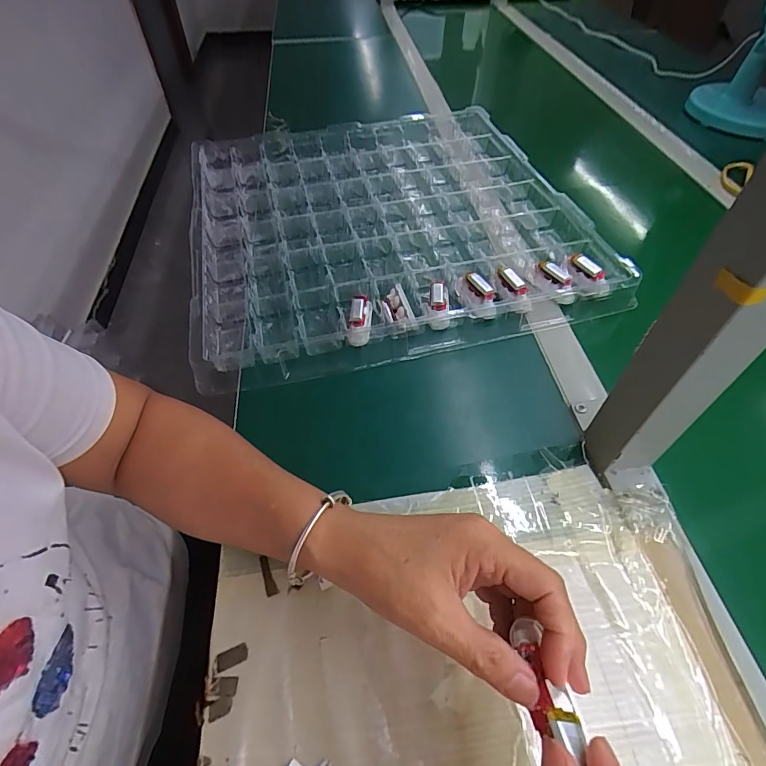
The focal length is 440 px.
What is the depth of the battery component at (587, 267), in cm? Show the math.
Edge pixels: (572, 255), (603, 278)
Real size ≈ 4.2 cm
Size in the image = √((603 − 572)² + (278 − 255)²) = 39 px
Depth = focal length × real size ÷ size in the image = 440 × 4.2 ÷ 39 = 47.4 cm
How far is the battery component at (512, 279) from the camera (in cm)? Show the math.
Edge pixels: (498, 268), (524, 294)
Real size ≈ 4.0 cm
Size in the image = √((524 − 498)² + (294 − 268)²) = 37 px
Depth = focal length × real size ÷ size in the image = 440 × 4.0 ÷ 37 = 47.6 cm
